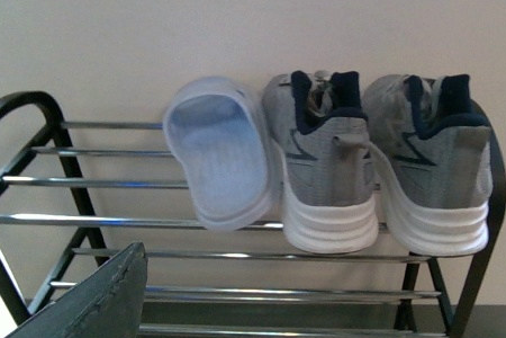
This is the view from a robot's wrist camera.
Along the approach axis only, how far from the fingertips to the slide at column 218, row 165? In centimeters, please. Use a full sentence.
In the gripper's forward direction, the gap from the tips to the slide at column 218, row 165 measures 29.4 cm.
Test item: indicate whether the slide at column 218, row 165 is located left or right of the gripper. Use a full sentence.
The lateral correction needed for the slide at column 218, row 165 is to the left.
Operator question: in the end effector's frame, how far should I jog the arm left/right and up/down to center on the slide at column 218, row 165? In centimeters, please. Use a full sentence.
The sideways and vertical offset from the gripper's axis to the slide at column 218, row 165 is 8.4 cm left and 15.1 cm down.
